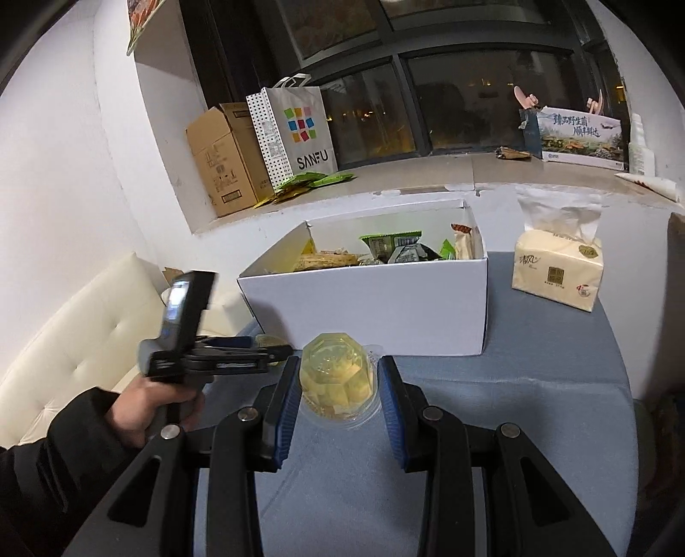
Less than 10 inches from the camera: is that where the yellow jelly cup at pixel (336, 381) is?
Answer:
Yes.
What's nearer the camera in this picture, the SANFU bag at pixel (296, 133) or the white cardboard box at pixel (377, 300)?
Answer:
the white cardboard box
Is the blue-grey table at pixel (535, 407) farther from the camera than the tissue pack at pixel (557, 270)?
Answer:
No.
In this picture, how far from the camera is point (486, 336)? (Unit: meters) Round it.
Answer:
About 0.27 meters from the camera.
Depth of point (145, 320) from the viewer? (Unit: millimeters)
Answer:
1018 millimeters from the camera.
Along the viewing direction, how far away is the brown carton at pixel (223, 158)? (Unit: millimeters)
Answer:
Maybe 745 millimeters.
